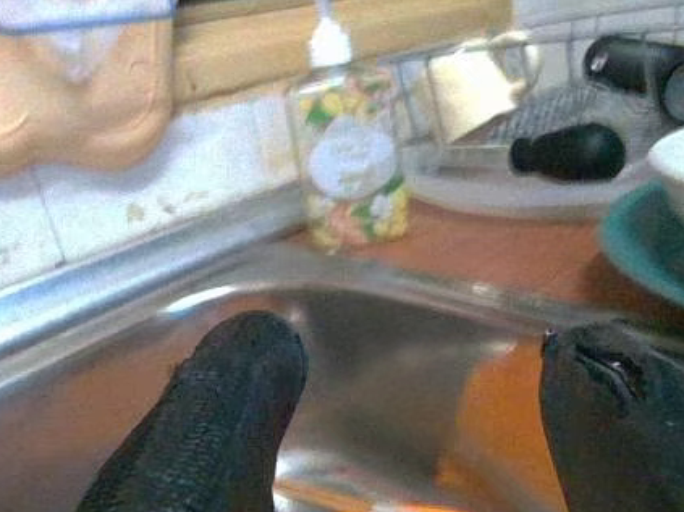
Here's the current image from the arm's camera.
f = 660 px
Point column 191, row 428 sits 68 millimetres from the camera.
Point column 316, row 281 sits 434 millimetres from the camera.
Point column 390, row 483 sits 436 millimetres from the camera.
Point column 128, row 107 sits 471 millimetres from the camera.
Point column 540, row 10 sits 829 millimetres from the camera.
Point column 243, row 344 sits 88 millimetres from the camera.
